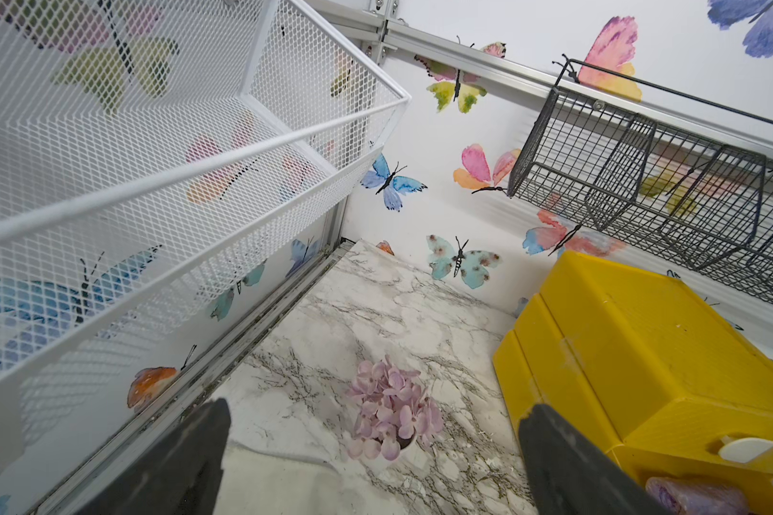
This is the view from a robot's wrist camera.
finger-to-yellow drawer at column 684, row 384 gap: 12.8 inches.
